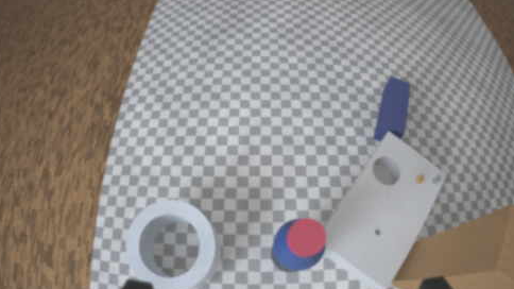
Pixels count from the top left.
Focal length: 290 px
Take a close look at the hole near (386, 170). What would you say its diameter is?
4.0 cm

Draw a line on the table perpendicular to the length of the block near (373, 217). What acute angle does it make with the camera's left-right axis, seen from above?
41 degrees

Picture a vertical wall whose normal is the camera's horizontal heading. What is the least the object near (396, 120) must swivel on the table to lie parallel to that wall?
68 degrees

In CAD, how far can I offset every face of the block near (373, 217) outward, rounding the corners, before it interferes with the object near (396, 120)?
0.8 cm

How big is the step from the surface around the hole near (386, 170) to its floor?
2.8 cm

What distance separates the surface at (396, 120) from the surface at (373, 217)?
15.4 cm

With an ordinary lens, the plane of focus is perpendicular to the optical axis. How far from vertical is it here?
63 degrees

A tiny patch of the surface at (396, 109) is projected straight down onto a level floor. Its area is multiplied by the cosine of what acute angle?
0 degrees

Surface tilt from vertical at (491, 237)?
0 degrees

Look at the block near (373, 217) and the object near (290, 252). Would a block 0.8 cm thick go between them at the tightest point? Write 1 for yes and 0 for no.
0

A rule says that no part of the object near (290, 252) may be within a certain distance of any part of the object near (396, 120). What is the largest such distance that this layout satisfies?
19.1 cm

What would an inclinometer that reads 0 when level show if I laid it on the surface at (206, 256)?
1 degree

